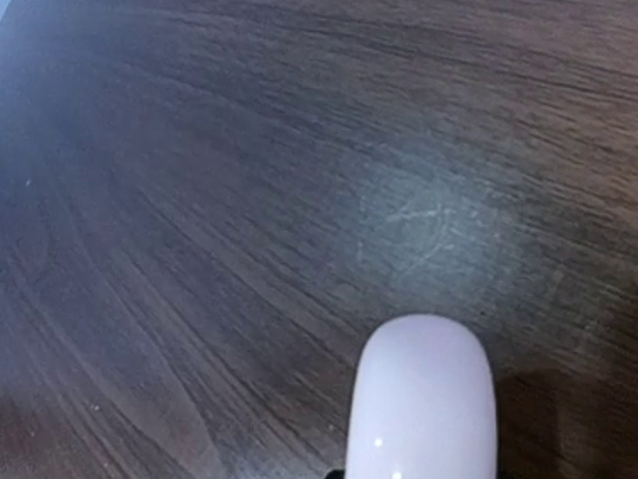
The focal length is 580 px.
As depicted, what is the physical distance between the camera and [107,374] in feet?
0.683

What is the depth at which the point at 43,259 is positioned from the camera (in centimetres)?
27.6

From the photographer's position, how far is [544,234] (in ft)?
0.366

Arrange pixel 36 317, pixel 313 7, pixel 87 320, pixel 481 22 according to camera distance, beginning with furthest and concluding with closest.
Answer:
pixel 36 317 → pixel 87 320 → pixel 313 7 → pixel 481 22

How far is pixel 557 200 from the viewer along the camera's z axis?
0.111 m

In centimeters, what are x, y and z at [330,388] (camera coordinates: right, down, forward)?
(0.2, 3.6, 13.8)

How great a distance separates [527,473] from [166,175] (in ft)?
0.531

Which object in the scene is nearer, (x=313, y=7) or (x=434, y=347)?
(x=434, y=347)

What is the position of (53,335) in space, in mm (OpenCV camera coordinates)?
(-125, 46, 248)

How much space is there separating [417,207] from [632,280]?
5.4 centimetres

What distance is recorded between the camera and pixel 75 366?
22.8 centimetres

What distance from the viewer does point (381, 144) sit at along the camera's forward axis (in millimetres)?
146

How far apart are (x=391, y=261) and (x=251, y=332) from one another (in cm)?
4.9

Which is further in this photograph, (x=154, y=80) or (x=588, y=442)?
(x=154, y=80)

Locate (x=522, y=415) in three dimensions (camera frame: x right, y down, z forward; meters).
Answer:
(0.039, 0.036, 0.106)

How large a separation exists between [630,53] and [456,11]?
0.051 m

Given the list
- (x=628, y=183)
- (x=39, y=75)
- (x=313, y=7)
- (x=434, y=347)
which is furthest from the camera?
(x=39, y=75)

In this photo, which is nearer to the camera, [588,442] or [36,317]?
[588,442]

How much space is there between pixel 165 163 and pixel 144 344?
6.8cm

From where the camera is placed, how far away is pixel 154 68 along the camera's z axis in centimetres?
24.4

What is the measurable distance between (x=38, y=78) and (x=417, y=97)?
0.332 metres

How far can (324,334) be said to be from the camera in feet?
0.471

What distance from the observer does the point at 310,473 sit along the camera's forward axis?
0.137 metres
